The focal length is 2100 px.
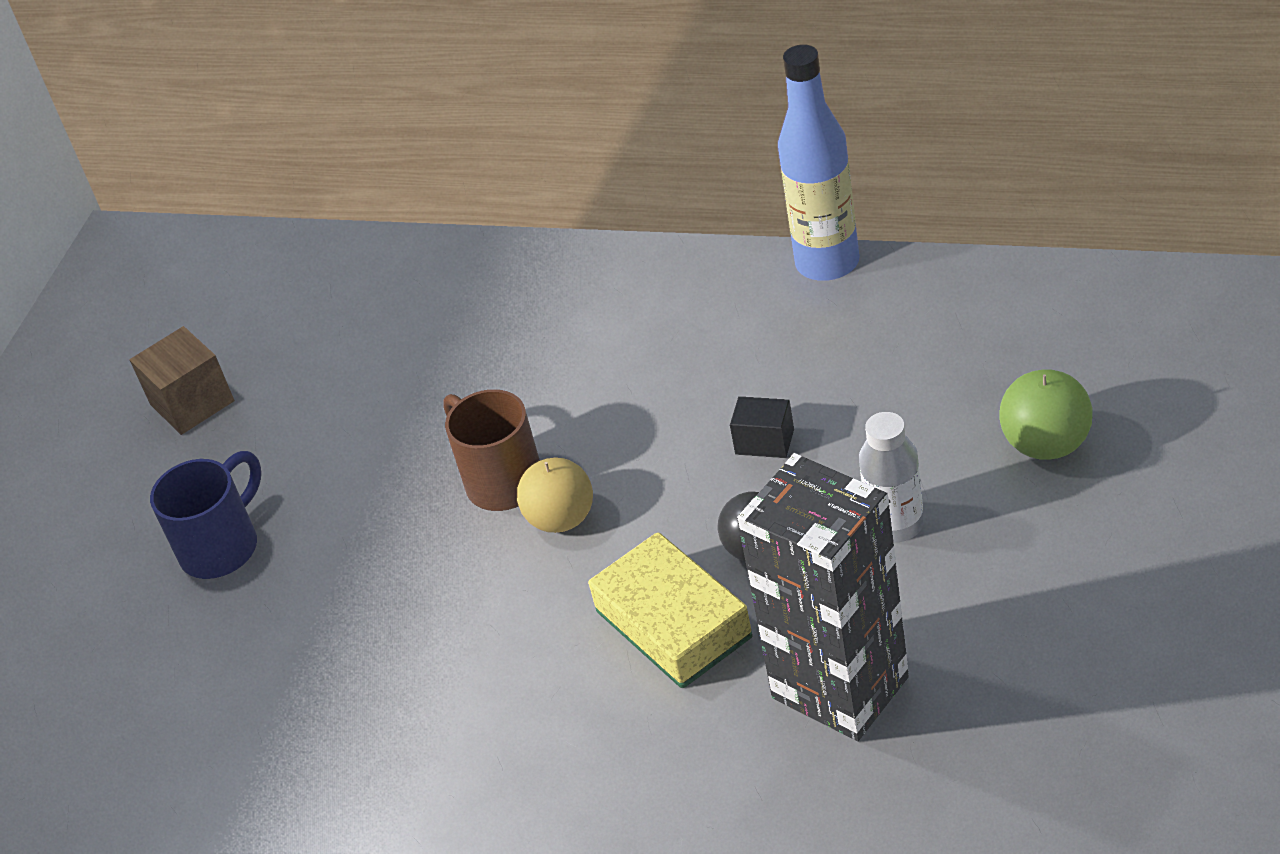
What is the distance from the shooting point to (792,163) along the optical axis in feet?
6.028

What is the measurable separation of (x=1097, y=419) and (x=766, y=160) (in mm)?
1793

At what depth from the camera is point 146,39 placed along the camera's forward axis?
4.049 m

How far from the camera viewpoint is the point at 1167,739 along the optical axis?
1521 millimetres

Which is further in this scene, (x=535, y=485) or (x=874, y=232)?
(x=874, y=232)

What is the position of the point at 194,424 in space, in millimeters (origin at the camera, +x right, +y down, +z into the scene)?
(-408, -2, 1924)

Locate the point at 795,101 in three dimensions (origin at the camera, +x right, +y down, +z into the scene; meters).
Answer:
(0.134, -0.280, 1.804)

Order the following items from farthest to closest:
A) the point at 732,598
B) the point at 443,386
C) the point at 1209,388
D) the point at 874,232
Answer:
the point at 874,232 → the point at 443,386 → the point at 1209,388 → the point at 732,598

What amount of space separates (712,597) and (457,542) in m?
0.254

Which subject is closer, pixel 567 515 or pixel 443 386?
pixel 567 515

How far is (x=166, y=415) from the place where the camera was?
1.923 metres

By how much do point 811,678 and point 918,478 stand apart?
209 millimetres

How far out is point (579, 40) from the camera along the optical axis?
12.504 ft

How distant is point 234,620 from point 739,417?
45.5cm

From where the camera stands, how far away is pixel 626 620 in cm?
163.9

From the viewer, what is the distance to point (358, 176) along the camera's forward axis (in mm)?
3632

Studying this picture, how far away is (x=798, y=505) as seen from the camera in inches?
57.25
